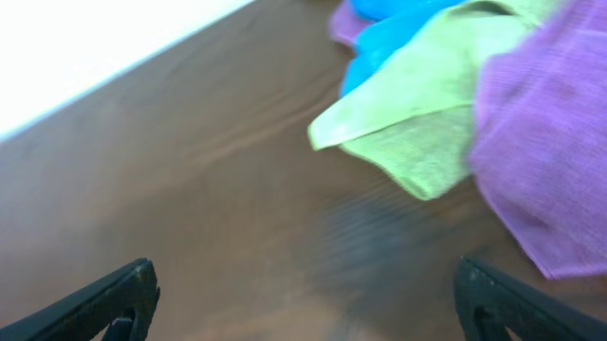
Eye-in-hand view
[INFO] remaining stroke from the fingertips to the cloth at (x=538, y=156) (centimeters): 10
[INFO] left-right and up-down from the gripper axis to the cloth at (x=538, y=156) (centimeters; positive means right and up): [14, 0]
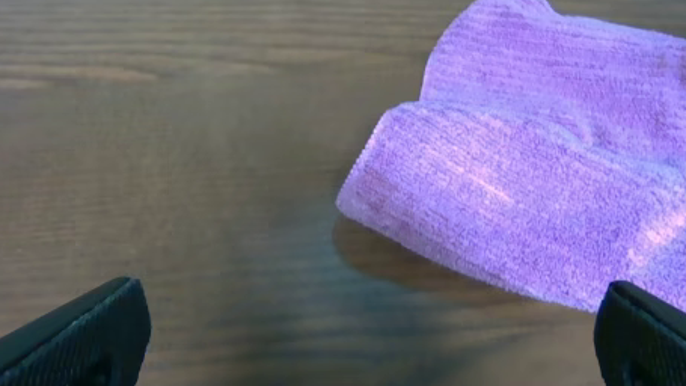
[INFO] remaining stroke from the fingertips to the cloth at (x=633, y=159) (centimeters): 15
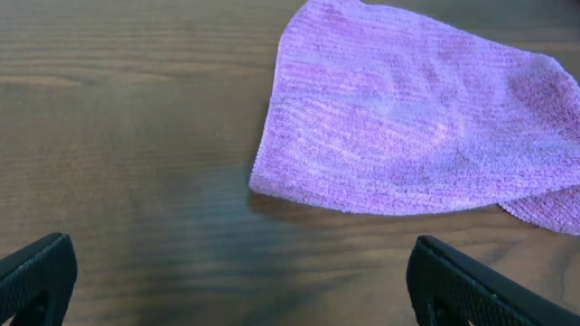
[INFO] remaining stroke from the fingertips to the cloth at (x=431, y=120) (centimeters): 20
